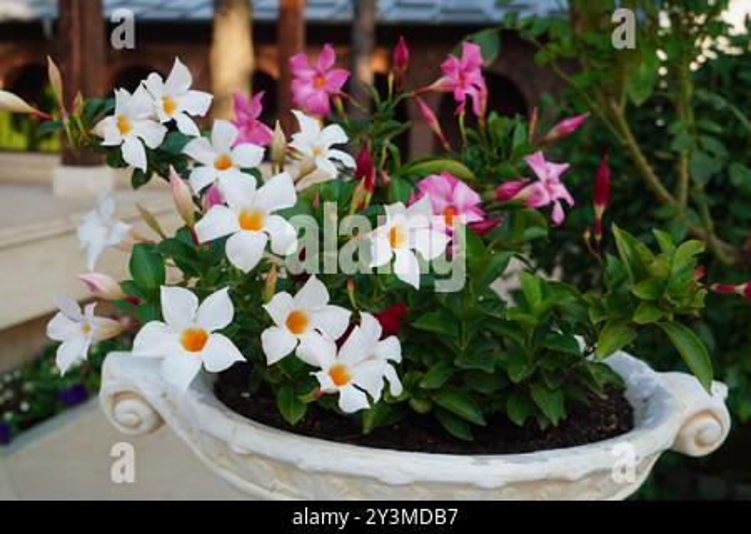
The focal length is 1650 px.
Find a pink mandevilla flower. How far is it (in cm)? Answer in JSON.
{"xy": [539, 187], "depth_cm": 128.3}
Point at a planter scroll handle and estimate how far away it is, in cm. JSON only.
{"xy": [131, 392], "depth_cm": 126.2}
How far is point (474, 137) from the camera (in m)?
1.413
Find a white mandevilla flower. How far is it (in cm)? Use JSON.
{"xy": [189, 336], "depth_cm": 109.6}
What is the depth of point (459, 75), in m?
1.370
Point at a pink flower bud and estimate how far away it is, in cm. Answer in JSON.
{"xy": [601, 196], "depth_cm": 126.5}
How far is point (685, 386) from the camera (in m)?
1.282
